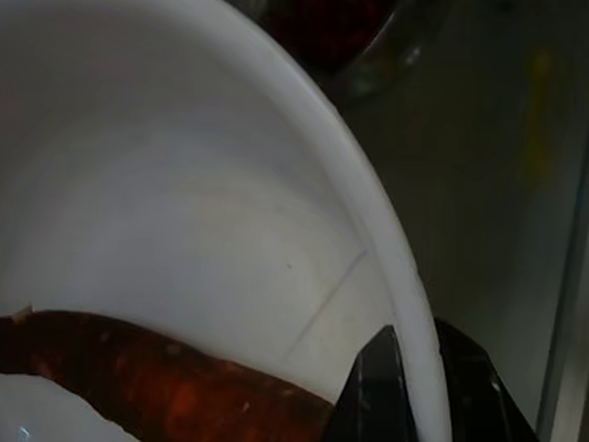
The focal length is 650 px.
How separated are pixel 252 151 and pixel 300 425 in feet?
0.165

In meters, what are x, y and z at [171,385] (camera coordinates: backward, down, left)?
(-0.133, 0.034, 0.025)

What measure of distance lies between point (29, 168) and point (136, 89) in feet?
0.127

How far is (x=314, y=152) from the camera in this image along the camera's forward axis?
7.7 cm

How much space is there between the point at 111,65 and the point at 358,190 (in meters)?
0.057

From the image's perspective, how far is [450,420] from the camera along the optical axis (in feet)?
0.235

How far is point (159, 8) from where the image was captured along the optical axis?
88 mm

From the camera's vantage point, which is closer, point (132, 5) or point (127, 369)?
point (132, 5)

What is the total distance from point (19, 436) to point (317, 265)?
0.298ft

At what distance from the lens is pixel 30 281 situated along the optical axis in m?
0.153

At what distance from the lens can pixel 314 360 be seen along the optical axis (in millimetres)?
124

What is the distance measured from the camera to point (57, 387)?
157 millimetres

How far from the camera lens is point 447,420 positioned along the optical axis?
0.234ft

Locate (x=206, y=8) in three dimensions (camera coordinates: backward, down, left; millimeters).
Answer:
(-84, -26, 11)

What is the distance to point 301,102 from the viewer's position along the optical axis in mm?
77

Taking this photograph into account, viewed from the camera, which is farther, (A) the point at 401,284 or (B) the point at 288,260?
(B) the point at 288,260

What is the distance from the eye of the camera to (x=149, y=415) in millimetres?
133

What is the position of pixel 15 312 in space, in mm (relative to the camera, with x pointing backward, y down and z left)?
(-156, 21, 64)

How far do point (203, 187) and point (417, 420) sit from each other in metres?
0.074

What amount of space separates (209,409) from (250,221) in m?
0.038
